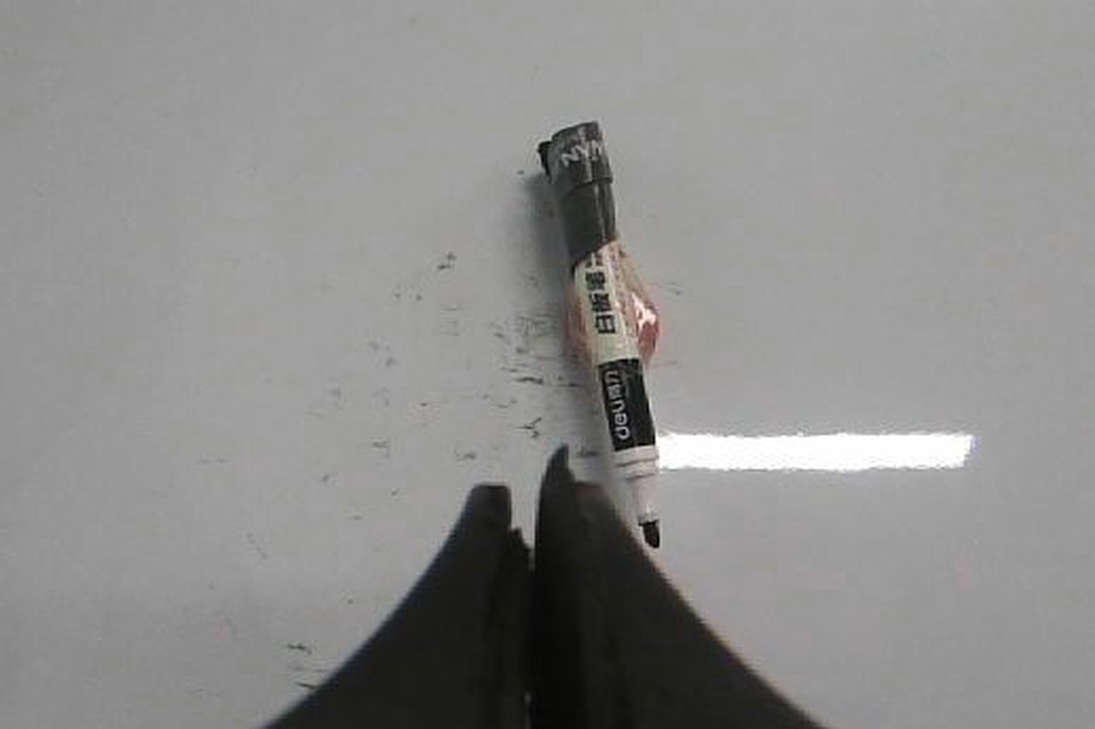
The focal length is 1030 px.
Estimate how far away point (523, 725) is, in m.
0.09
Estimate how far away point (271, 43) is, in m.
0.37
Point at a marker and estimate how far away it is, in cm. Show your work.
Pixel: (609, 305)
Edges: (555, 134), (657, 463)
Span in pixels = sqrt((657 - 555)^2 + (463 - 134)^2) = 344 px
Real span: about 11.1 cm
Depth = focal length * real span / span in pixels = 1030 * 11.1 / 344 = 33.2 cm
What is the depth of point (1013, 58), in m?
0.37
